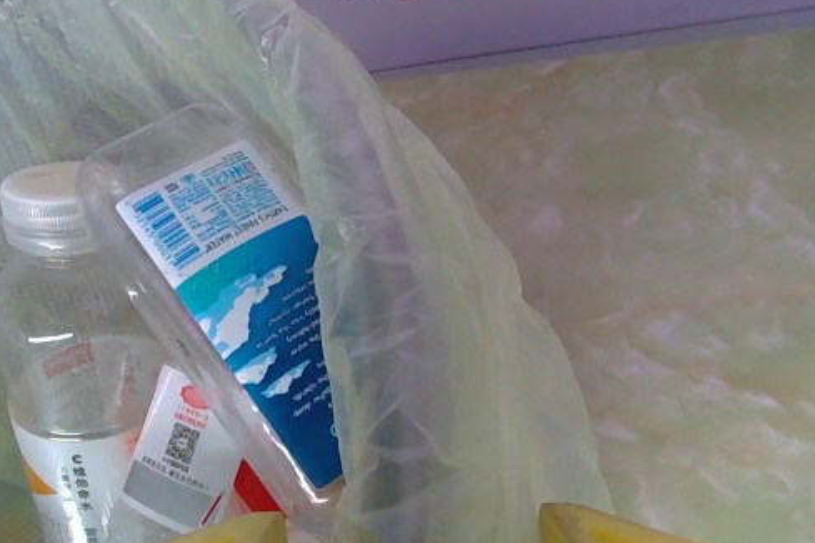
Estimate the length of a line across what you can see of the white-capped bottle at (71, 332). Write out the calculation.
True size ~ 12.0 cm
Edge pixels: (27, 168), (116, 494)
Apparent size = sqrt((116 - 27)**2 + (494 - 168)**2) = 338 px
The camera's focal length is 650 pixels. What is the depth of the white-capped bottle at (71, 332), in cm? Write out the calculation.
Distance from the camera = focal length * true size / apparent size = 650 * 12.0 / 338 = 23.1 cm
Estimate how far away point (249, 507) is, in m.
0.20
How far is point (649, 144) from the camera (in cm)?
38.2
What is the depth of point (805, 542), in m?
0.29
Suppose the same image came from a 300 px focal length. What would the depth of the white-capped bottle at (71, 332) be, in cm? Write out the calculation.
Distance from the camera = focal length * true size / apparent size = 300 * 12.0 / 338 = 10.7 cm
